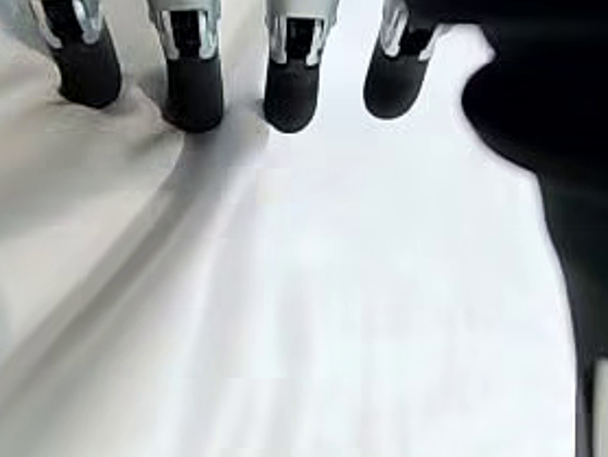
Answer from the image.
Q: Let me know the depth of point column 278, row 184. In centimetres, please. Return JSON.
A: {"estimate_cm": 17.9}
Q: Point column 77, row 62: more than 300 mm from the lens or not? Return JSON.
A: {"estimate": false}
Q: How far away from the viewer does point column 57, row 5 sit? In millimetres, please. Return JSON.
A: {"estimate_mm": 122}
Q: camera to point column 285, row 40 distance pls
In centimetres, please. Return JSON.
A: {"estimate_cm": 14.5}
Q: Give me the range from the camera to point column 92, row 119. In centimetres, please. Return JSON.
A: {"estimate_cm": 14.9}
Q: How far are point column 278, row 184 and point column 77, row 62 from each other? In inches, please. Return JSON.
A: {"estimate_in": 2.5}
